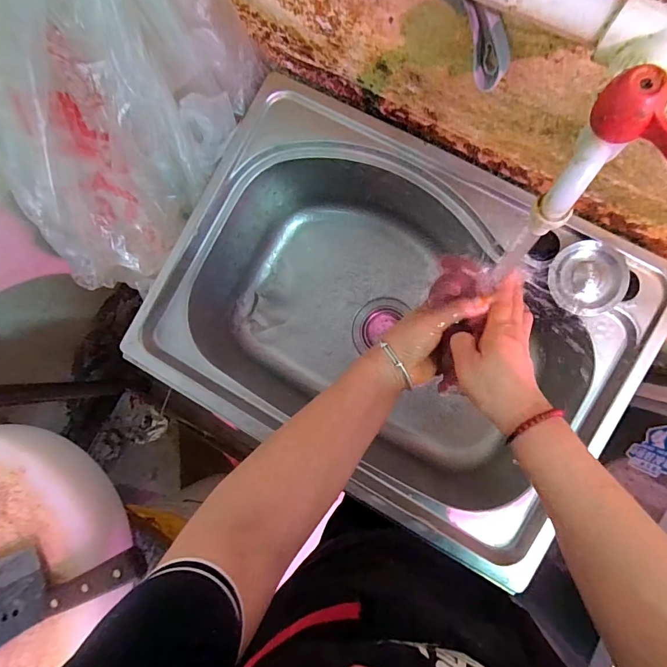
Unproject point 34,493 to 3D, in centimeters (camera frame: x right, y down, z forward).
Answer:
(-38.3, 20.6, 52.2)

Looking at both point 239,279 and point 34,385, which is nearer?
point 239,279

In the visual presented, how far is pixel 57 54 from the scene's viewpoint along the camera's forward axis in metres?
0.42

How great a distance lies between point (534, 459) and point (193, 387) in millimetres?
406

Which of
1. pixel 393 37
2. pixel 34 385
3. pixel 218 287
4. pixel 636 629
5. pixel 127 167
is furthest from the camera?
pixel 34 385

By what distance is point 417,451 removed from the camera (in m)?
0.57

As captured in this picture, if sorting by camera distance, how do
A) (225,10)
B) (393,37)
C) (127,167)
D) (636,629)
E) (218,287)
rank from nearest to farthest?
(636,629), (393,37), (225,10), (127,167), (218,287)

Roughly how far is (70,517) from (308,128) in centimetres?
59.1

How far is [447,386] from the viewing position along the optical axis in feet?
1.38

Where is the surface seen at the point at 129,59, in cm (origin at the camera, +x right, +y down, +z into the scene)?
(-20.7, -27.9, 40.9)

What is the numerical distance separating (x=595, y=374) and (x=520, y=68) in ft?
1.11

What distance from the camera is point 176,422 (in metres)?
1.20

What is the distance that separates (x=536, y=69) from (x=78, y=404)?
138.2 cm

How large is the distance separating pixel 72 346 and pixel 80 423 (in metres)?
0.29

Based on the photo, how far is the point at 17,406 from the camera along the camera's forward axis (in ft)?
3.37

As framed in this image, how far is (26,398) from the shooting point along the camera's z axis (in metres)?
1.05

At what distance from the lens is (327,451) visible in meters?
0.35

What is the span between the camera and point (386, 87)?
1.556 feet

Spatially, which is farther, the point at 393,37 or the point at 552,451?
the point at 393,37

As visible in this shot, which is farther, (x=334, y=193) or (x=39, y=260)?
(x=39, y=260)

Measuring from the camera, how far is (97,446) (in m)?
1.23

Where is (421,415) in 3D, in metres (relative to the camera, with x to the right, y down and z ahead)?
(0.143, 0.131, 0.620)
